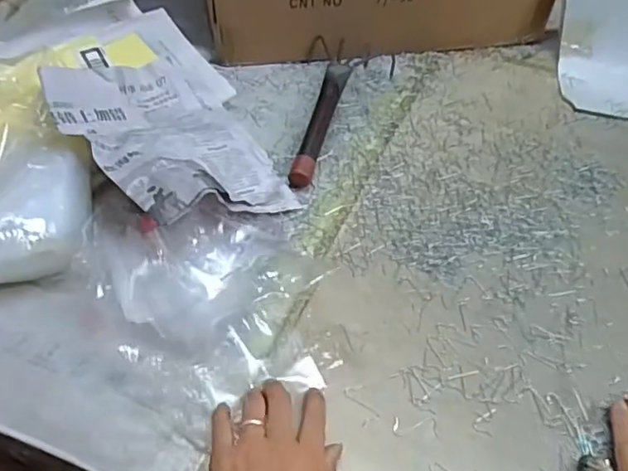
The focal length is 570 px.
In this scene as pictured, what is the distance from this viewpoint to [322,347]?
1.655ft

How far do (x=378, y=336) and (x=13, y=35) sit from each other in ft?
2.04

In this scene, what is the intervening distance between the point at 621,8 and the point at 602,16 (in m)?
0.03

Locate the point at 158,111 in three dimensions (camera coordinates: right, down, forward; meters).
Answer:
(-0.192, -0.153, 0.711)

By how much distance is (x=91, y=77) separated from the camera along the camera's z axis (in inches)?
26.76

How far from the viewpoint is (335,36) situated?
2.822 ft

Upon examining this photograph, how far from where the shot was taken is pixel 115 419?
0.44 metres

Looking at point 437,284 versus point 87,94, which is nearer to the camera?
point 437,284

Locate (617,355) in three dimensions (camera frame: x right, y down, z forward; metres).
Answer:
(0.267, 0.105, 0.505)

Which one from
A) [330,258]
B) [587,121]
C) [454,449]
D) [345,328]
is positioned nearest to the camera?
[454,449]

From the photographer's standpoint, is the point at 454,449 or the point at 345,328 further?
the point at 345,328

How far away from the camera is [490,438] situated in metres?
0.45

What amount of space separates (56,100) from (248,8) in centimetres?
32.1

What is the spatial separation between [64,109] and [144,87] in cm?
11.6

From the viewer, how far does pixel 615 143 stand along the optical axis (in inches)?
29.83

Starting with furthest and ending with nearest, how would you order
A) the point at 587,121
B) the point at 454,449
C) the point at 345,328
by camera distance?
1. the point at 587,121
2. the point at 345,328
3. the point at 454,449

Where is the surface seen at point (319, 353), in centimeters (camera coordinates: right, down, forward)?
(0.5, 10.2, 49.9)

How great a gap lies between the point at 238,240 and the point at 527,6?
0.65 meters

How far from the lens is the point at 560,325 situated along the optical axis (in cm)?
53.0

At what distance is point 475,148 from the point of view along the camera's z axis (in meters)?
0.74

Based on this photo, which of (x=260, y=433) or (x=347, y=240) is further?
(x=347, y=240)

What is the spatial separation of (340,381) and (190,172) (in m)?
0.24

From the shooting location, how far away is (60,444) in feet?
1.38
